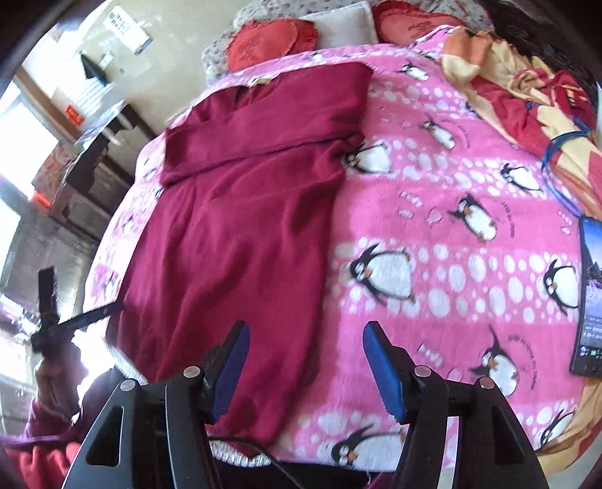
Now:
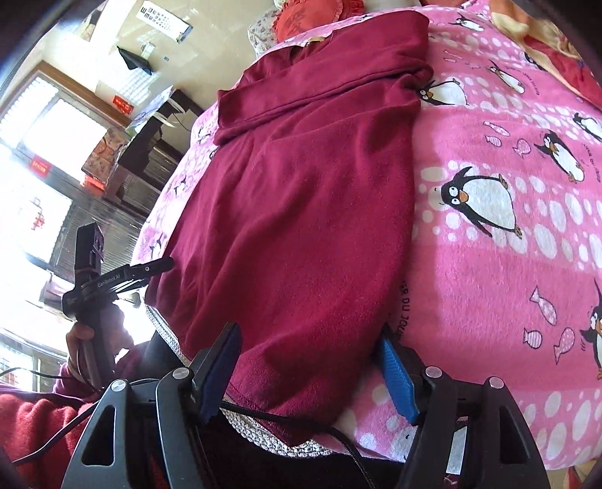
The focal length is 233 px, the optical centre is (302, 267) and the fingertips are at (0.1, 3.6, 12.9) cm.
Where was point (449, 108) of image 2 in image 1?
[371, 178]
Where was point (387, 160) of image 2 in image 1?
[308, 239]
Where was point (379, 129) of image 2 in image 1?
[303, 206]
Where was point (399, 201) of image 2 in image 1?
[313, 280]
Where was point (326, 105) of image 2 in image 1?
[263, 165]
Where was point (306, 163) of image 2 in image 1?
[241, 232]
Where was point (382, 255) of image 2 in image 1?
[298, 325]
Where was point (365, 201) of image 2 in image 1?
[288, 278]
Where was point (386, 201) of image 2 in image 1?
[304, 279]
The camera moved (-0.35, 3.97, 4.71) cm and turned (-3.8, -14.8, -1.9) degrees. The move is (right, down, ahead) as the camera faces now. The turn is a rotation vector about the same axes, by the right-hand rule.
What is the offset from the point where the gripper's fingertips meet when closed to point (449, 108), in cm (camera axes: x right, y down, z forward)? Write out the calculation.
Same point in image 1: (371, 178)
Lens distortion: too large to triangulate
Estimated depth ≈ 13.8 cm
Right of the camera ≈ 12.9 cm
Down from the camera ≈ -14.0 cm
Offset = (right, down, depth) − fingertips = (12.9, -14.0, 13.8) − (0.1, 3.6, 12.9) = (12.8, -17.6, 0.9) cm
Would closing now pinch that exact spot? no
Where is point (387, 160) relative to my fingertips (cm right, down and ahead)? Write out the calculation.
Same point in image 1: (308, 239)
Lens distortion: too large to triangulate
Estimated depth ≈ 13.9 cm
Right of the camera ≈ 5.8 cm
Down from the camera ≈ -7.3 cm
Offset = (right, down, depth) − fingertips = (5.8, -7.3, 13.9) − (0.1, 3.6, 12.9) = (5.7, -10.9, 1.0) cm
Would closing now pinch that exact spot? no
